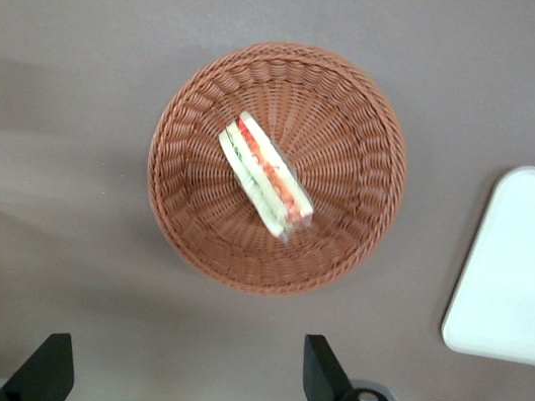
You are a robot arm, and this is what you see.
The width across the round reddish-brown wicker basket at column 329, row 117 works out to 29.0 centimetres.
